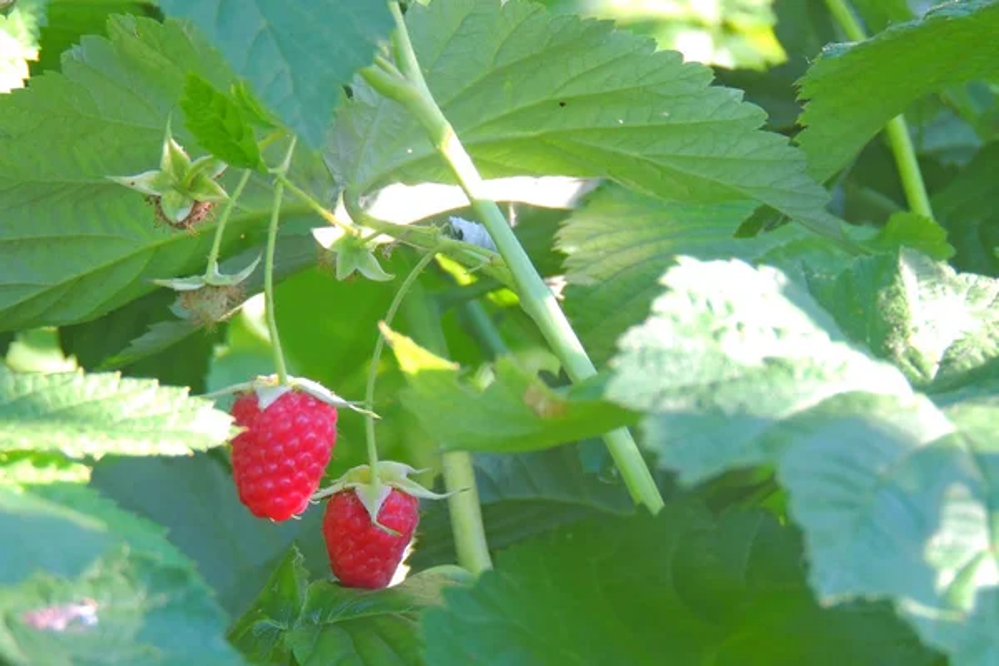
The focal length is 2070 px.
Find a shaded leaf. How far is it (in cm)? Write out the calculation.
Pixel: (218, 124)
Edges: (187, 79), (253, 167)
Apparent span = √((253 − 187)² + (167 − 79)²) = 110 px
Actual span ≈ 1.9 cm
Distance from the camera = focal length × actual span ÷ apparent span = 2070 × 1.9 ÷ 110 = 35.8 cm
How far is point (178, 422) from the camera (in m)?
0.331
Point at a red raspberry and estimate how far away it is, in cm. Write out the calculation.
Pixel: (282, 452)
Edges: (263, 516), (298, 392)
Apparent span = √((298 − 263)² + (516 − 392)²) = 129 px
Actual span ≈ 2.4 cm
Distance from the camera = focal length × actual span ÷ apparent span = 2070 × 2.4 ÷ 129 = 38.5 cm
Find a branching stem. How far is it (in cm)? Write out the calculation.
Pixel: (272, 265)
Edges: (278, 380), (292, 137)
Apparent span = √((292 − 278)² + (380 − 137)²) = 243 px
Actual span ≈ 4.4 cm
Distance from the camera = focal length × actual span ÷ apparent span = 2070 × 4.4 ÷ 243 = 37.5 cm
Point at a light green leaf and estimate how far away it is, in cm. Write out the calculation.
Pixel: (735, 365)
Edges: (608, 388), (894, 368)
Apparent span = √((894 − 608)² + (388 − 368)²) = 287 px
Actual span ≈ 4.3 cm
Distance from the camera = focal length × actual span ÷ apparent span = 2070 × 4.3 ÷ 287 = 31.0 cm
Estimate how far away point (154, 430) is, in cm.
32.8
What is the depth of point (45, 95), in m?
0.407
